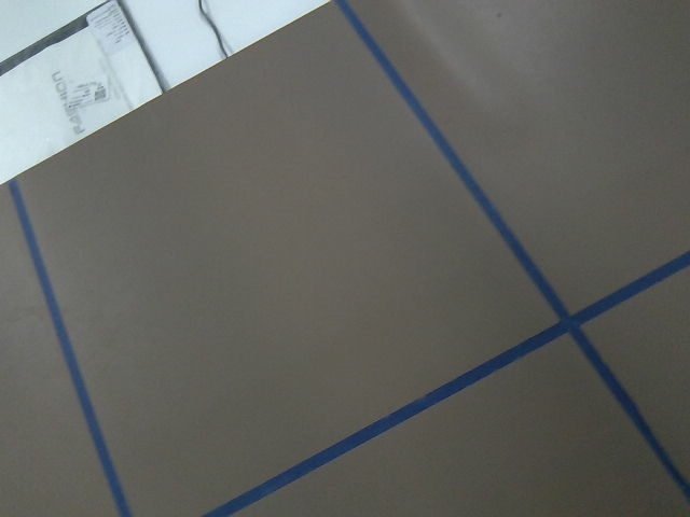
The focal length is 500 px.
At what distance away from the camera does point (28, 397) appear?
1.498 feet

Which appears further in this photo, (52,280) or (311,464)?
(52,280)

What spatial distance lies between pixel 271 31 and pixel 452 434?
21.33 inches

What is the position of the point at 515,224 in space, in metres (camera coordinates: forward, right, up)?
(0.426, 0.144, 0.031)

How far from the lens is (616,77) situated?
1.465 ft

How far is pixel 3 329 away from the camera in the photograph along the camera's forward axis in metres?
0.481

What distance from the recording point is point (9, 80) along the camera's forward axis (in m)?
0.702

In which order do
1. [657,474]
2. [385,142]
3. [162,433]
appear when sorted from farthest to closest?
[385,142] > [162,433] > [657,474]

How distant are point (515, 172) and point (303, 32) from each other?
26.1 cm

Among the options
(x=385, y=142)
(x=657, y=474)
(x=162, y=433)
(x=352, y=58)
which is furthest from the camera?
(x=352, y=58)

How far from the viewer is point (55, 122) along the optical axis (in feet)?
2.188

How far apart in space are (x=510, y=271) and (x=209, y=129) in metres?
0.319

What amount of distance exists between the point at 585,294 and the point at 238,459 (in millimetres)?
311

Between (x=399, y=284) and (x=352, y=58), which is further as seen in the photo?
(x=352, y=58)

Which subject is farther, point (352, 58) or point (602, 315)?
point (352, 58)

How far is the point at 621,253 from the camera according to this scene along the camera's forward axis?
0.404m

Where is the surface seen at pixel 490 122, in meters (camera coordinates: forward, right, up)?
(0.455, 0.131, 0.127)

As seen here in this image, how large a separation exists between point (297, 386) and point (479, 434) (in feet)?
0.493

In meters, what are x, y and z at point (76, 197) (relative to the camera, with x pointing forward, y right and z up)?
(0.507, -0.273, 0.065)

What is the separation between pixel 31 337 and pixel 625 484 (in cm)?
52.0

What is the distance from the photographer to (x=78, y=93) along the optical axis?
2.212 ft

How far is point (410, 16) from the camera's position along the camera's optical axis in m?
0.500

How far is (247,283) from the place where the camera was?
0.452 meters
